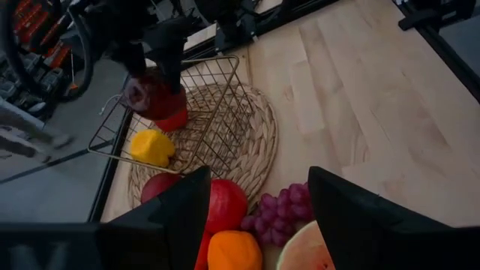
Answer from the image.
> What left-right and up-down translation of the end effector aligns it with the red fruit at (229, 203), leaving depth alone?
2.8 centimeters to the left, 14.8 centimeters down
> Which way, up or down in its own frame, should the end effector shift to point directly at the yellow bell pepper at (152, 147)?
down
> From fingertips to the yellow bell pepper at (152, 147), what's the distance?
roughly 41.1 centimeters
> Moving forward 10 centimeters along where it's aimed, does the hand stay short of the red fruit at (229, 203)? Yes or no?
yes
